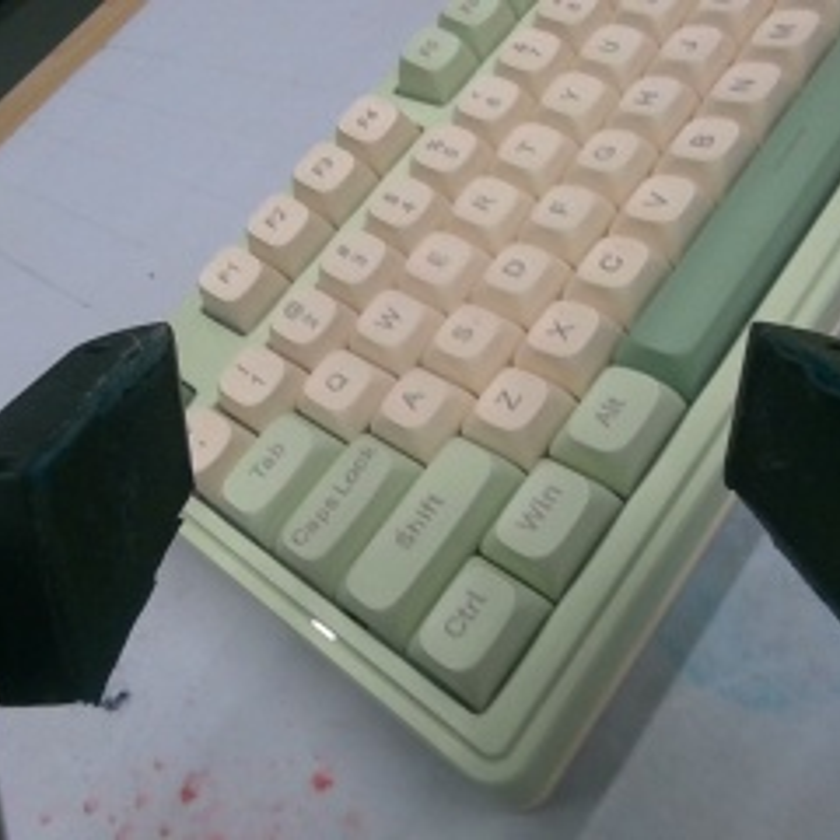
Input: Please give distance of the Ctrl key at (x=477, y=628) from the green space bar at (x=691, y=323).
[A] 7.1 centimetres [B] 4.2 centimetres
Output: A
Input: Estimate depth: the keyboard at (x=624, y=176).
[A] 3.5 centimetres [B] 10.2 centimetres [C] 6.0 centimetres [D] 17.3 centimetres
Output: D
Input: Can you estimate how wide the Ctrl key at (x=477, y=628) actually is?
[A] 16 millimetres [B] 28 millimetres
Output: A
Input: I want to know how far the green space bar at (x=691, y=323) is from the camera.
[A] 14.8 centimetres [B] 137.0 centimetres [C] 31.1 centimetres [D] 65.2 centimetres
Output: A
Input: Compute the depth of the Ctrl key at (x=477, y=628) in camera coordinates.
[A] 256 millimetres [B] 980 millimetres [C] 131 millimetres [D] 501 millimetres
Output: C
